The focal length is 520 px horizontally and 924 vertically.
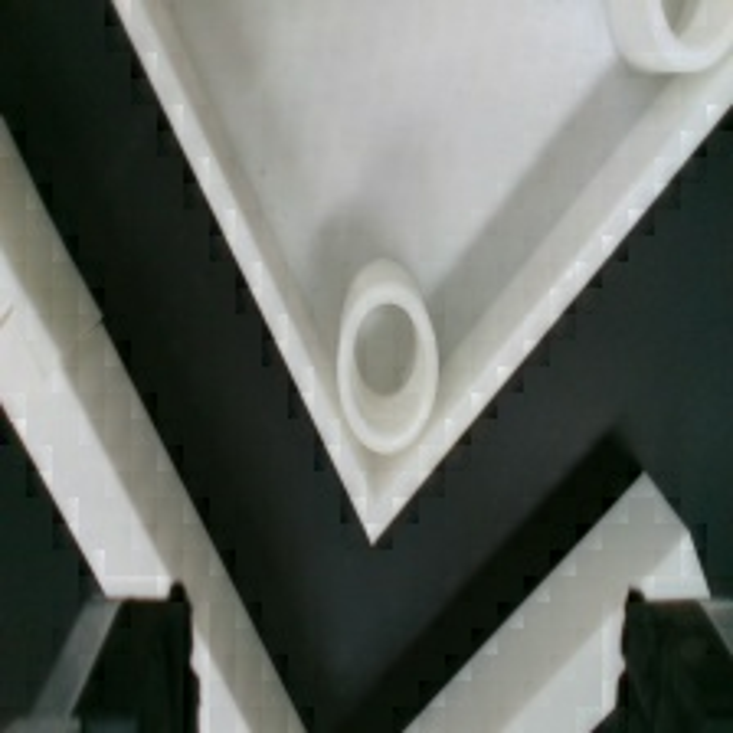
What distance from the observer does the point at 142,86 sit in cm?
17.4

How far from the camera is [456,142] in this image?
0.171 m

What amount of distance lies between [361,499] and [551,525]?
86 millimetres

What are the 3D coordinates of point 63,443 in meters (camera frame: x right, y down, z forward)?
(-0.101, 0.015, 0.169)

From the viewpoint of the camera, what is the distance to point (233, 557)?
7.98 inches

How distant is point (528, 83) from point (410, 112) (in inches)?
1.51

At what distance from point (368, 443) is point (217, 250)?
0.226ft

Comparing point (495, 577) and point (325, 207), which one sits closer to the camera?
point (325, 207)

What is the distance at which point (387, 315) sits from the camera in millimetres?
177

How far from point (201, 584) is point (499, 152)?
0.132 meters

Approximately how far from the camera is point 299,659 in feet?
0.697

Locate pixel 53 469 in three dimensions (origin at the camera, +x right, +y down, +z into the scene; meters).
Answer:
(-0.105, 0.020, 0.171)

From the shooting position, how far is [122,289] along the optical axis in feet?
0.606

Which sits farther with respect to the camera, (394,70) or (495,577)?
(495,577)

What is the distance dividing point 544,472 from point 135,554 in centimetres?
14.9

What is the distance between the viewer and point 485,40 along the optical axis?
0.546 feet

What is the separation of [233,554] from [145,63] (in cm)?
10.8

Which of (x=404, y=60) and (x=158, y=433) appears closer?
(x=404, y=60)

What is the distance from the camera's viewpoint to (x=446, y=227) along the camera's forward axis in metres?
0.176

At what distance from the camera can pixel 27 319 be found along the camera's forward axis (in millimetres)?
164

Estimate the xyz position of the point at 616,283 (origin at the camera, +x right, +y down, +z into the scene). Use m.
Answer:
(0.089, -0.016, 0.188)
